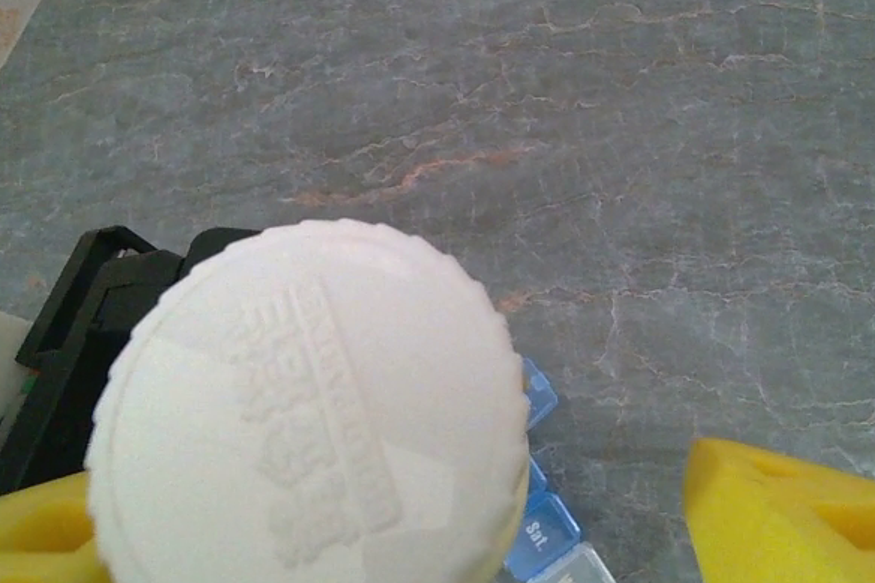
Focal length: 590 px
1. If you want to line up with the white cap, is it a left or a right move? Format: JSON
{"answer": "left"}
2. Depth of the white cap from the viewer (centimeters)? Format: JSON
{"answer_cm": 5.2}
